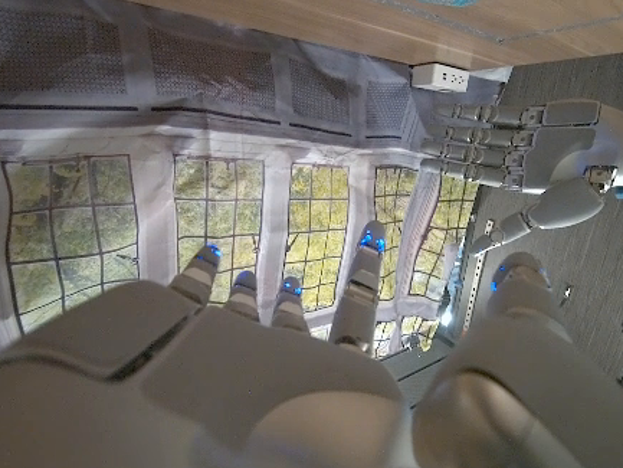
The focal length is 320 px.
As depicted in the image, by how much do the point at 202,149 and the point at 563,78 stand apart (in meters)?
1.669

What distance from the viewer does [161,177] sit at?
53.9 centimetres

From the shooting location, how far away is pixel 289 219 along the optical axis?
0.696 meters

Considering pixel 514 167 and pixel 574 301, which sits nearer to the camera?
pixel 514 167

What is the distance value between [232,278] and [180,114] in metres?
0.297

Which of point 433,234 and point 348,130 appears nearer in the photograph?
point 348,130

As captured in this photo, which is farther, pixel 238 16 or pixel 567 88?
pixel 567 88

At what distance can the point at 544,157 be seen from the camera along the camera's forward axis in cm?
33.4

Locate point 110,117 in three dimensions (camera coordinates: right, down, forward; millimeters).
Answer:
(-308, -164, 517)

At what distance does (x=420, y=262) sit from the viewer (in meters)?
1.016

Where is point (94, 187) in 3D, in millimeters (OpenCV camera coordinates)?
(-328, -63, 506)

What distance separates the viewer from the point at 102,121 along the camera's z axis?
0.515 meters

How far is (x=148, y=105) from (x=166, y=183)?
11.4cm

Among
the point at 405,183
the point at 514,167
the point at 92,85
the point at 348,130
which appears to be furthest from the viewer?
the point at 405,183

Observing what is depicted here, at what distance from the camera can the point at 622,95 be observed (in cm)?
134.0

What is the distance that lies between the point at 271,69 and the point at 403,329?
33.42 inches

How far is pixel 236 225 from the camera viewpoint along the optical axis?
633mm

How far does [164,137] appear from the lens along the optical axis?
21.26 inches

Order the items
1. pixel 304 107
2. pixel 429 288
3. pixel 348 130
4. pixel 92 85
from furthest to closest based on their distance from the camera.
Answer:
pixel 429 288 > pixel 348 130 > pixel 304 107 > pixel 92 85

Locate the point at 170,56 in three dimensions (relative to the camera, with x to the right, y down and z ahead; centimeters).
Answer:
(-22.4, -26.0, 53.9)

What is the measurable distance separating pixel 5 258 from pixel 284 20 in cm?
53.6

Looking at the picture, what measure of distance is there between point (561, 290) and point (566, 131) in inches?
67.46

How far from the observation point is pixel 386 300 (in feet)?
3.211
